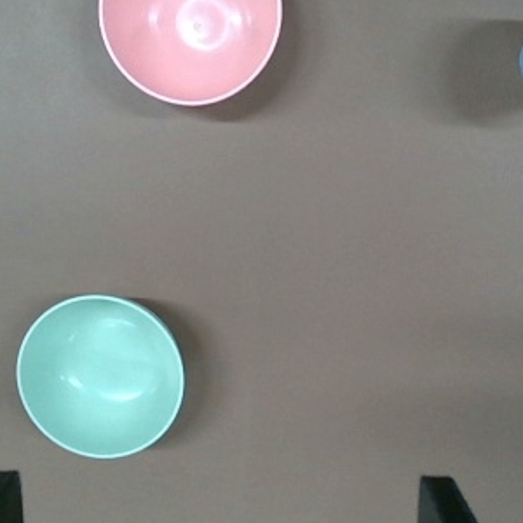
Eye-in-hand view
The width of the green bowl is 13.7 cm.
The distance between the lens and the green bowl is 58.8 cm.
